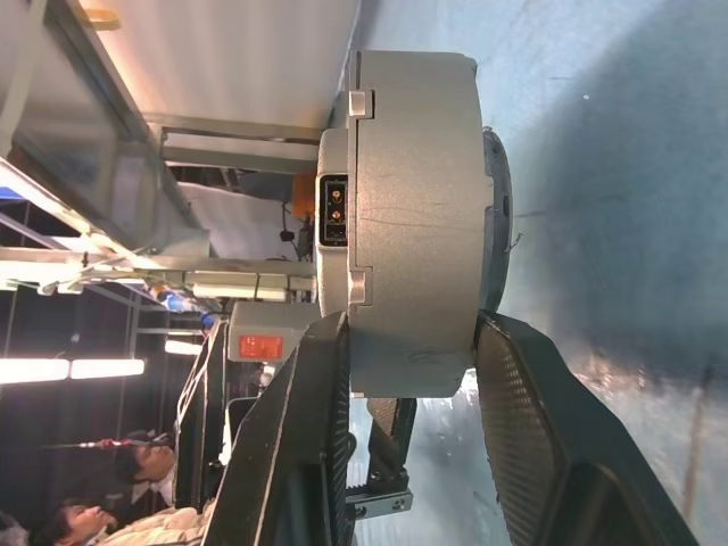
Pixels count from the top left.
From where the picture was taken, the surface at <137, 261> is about 0.965 meters away.
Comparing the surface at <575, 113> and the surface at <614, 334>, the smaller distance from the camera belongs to the surface at <614, 334>.
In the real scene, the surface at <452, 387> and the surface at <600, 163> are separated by 0.084 meters, point to point.
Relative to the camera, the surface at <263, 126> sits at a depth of 1.029 meters.
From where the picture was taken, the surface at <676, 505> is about 0.101 meters away.
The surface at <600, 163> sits 0.135 meters from the camera.
